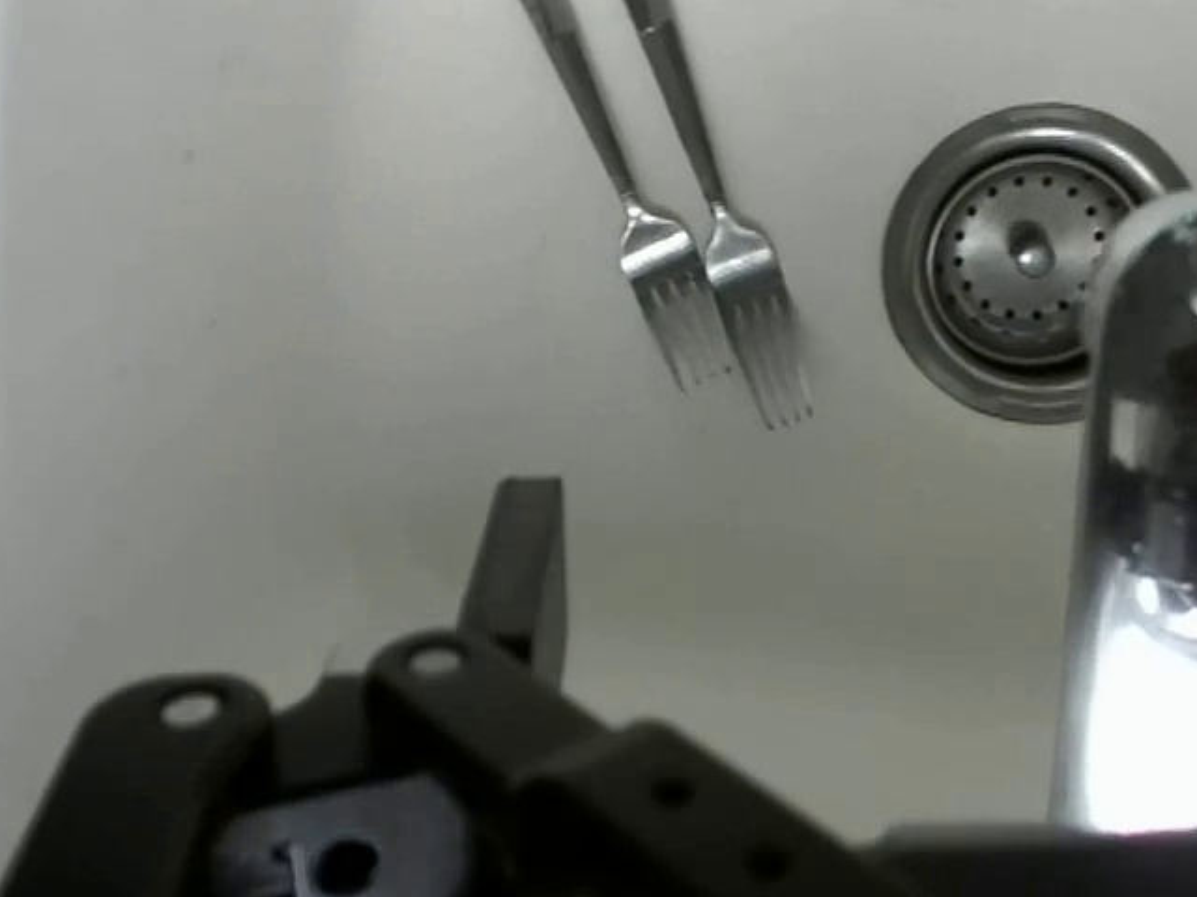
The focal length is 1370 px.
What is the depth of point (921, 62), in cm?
49.1
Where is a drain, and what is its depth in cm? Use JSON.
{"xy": [1018, 197], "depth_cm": 49.4}
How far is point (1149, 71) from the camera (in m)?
0.480
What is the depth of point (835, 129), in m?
0.498
